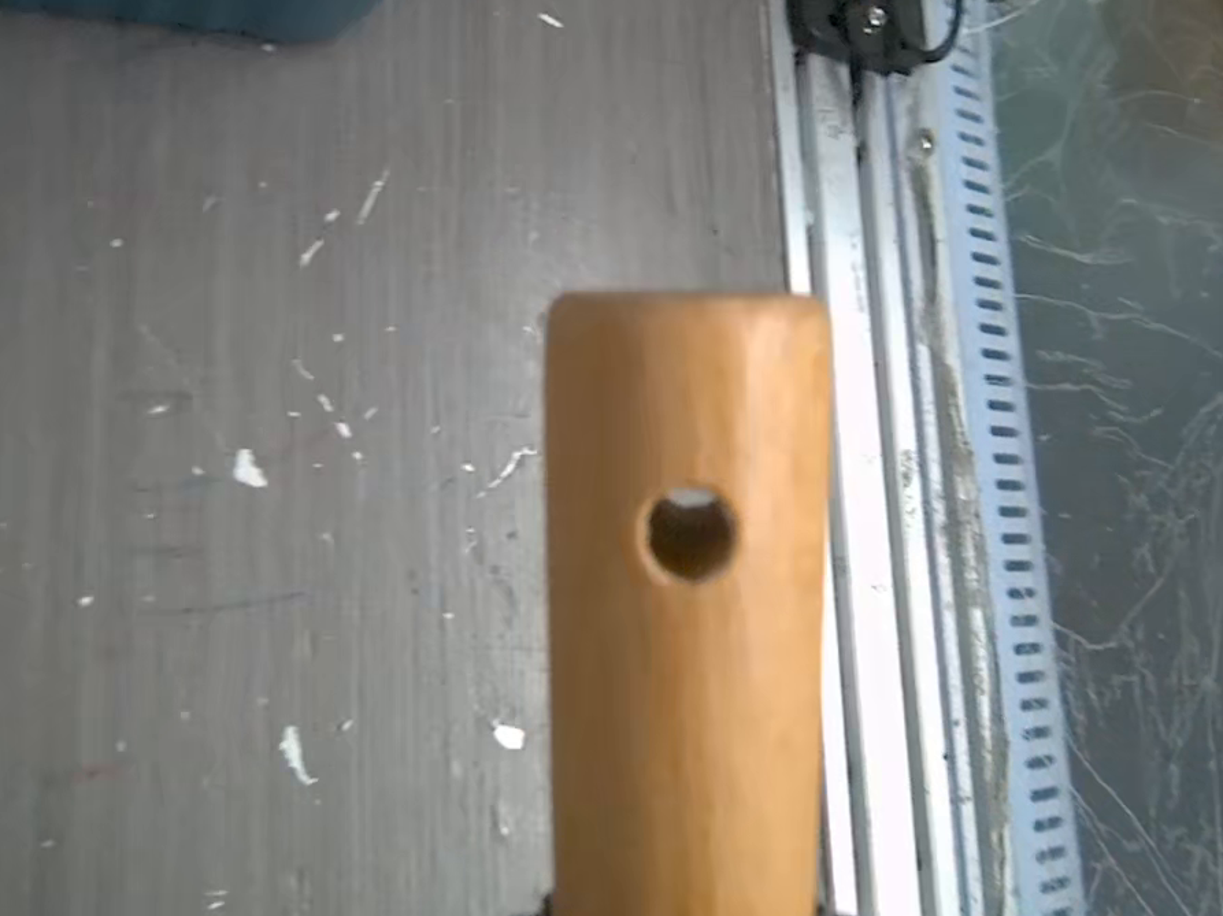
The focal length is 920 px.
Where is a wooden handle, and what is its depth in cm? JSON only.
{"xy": [690, 381], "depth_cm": 5.8}
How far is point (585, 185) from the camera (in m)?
0.325
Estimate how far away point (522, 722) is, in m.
0.281
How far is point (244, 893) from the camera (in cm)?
23.8
